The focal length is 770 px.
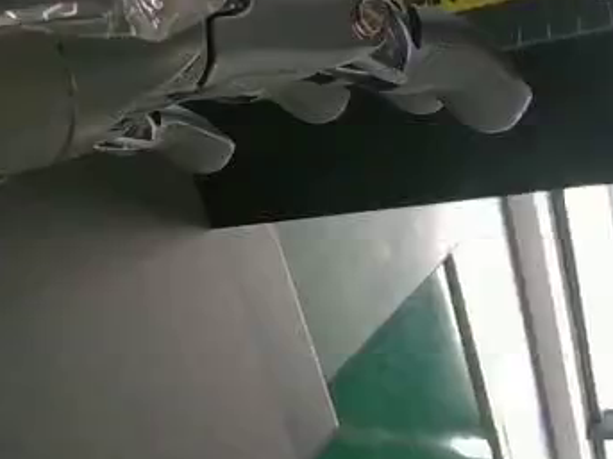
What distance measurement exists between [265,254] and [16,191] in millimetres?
159

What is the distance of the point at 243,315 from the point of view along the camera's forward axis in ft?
1.266

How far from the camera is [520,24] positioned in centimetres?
25.2

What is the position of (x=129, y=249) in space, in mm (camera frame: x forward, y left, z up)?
(320, 73, -9)

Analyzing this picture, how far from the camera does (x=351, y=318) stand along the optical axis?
0.508 meters

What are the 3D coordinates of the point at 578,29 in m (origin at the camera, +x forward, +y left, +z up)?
(0.243, -0.085, 0.062)

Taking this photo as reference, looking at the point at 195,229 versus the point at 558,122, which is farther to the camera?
the point at 195,229

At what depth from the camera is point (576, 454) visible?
2497 millimetres

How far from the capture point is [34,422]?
0.267m

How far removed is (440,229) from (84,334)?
43.3 centimetres

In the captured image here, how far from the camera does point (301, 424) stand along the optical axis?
42.2cm

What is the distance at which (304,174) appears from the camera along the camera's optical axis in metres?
0.320

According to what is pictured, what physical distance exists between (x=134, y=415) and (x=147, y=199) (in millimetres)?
91

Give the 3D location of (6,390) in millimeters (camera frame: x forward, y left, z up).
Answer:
(259, 102, -55)

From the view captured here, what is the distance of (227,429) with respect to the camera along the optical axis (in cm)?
36.4

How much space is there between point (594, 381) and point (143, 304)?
244.0cm

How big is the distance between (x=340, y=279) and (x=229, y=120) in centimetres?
19.4

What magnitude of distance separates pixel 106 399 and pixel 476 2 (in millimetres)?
199

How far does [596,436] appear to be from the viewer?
2.497 metres
